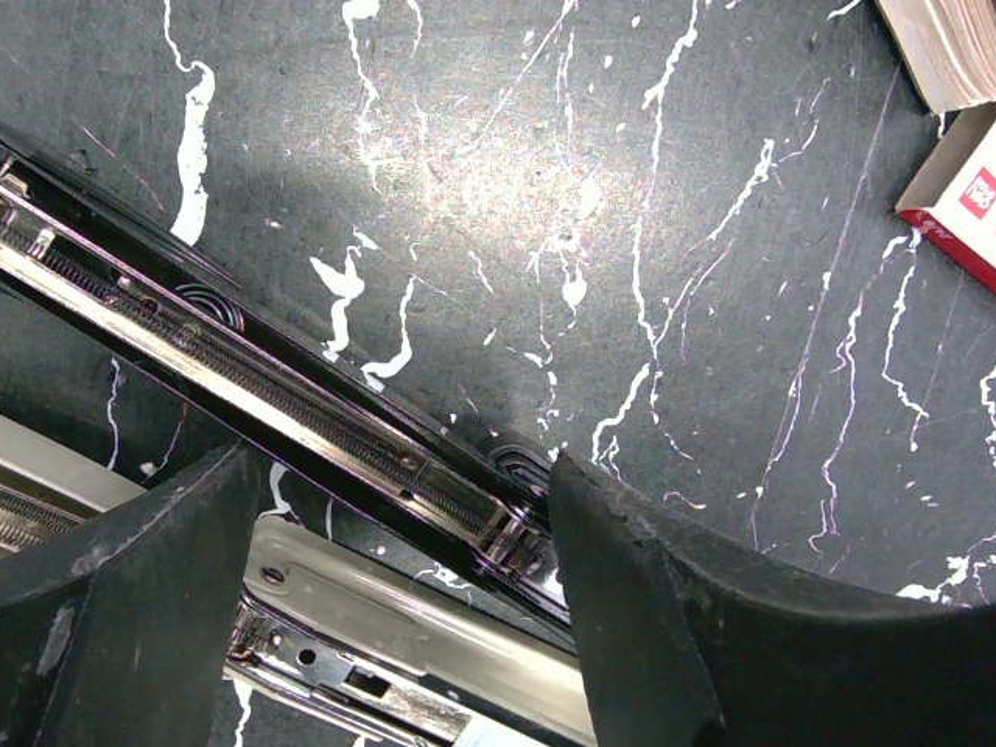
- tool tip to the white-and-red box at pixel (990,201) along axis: 0.06 m.
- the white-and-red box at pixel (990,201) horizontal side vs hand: Right.
